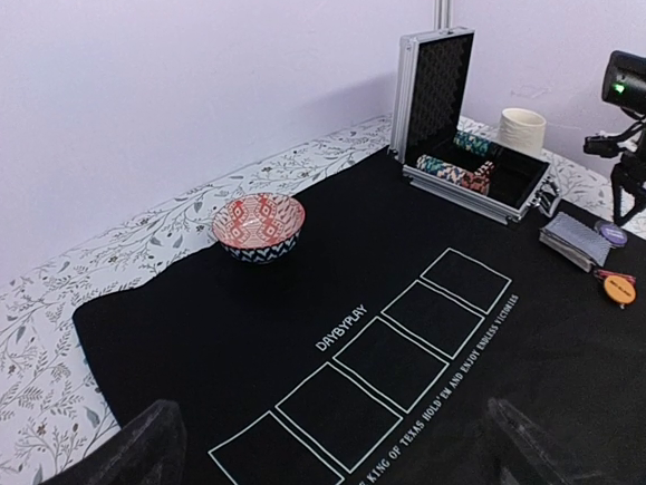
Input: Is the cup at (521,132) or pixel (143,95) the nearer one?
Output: pixel (143,95)
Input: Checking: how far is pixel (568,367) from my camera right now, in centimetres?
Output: ~33.0 cm
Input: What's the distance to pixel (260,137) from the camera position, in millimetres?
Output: ~681 mm
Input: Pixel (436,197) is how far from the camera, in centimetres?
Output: ~57.7 cm
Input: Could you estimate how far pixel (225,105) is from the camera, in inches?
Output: ~23.7 in
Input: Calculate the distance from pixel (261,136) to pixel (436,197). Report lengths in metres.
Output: ~0.334 m
